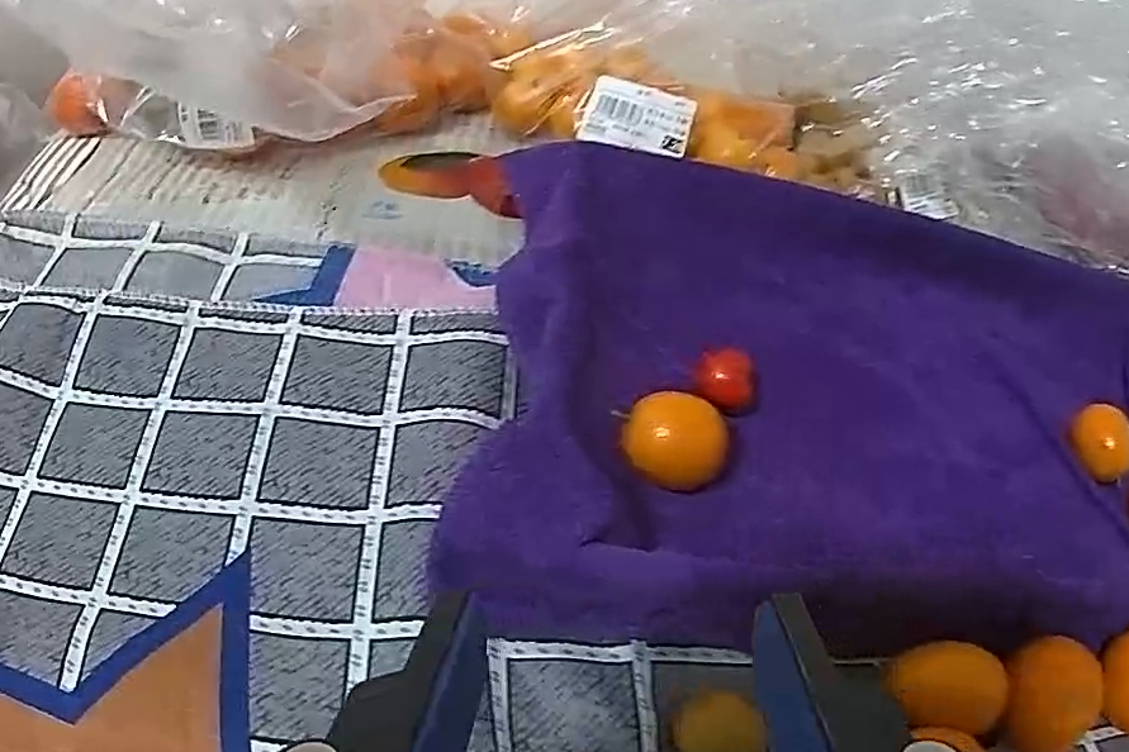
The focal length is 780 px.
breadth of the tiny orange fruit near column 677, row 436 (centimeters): 3
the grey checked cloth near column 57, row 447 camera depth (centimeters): 22
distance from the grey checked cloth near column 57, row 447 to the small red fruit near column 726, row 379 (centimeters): 24
